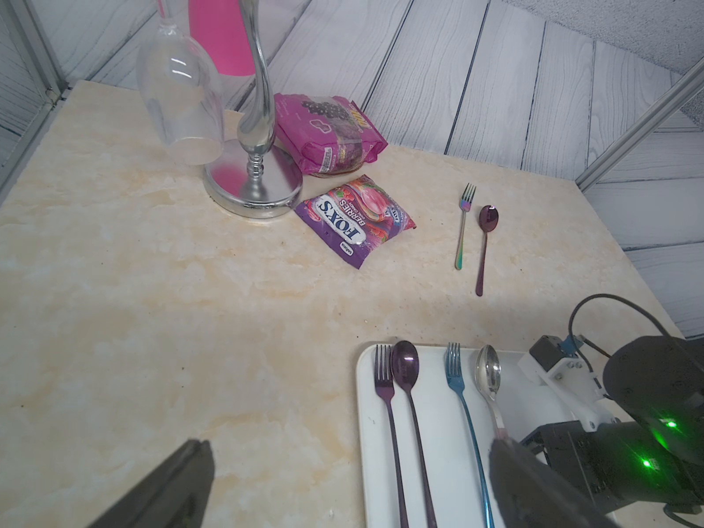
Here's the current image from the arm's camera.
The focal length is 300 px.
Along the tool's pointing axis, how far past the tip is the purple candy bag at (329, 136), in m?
Around 0.419 m
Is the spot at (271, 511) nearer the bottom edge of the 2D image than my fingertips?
Yes
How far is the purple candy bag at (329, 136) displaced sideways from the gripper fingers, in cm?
Left 1.1 cm
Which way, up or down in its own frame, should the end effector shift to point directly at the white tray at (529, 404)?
Down
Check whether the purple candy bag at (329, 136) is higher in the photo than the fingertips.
Yes
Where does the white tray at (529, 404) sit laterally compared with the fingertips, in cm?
Right 25.3 cm
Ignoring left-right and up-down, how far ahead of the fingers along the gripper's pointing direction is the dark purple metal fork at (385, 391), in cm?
Around 18.1 cm
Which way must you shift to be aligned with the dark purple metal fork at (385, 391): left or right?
Right
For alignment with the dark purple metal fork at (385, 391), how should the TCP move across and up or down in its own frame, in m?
Right 0.055 m and down 0.175 m
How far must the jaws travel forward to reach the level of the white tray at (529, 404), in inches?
Around 8.3 in
